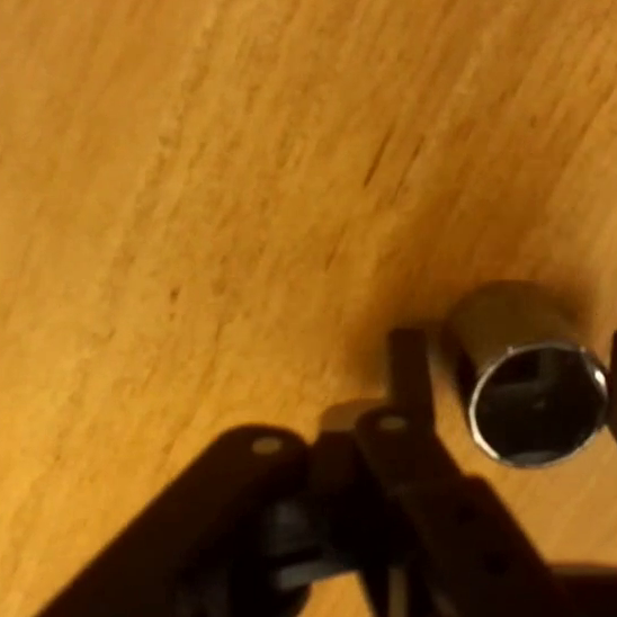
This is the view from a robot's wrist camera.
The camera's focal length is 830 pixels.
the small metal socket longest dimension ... 3.6 centimeters
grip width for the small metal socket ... 2.6 centimeters
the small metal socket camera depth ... 15.8 centimeters
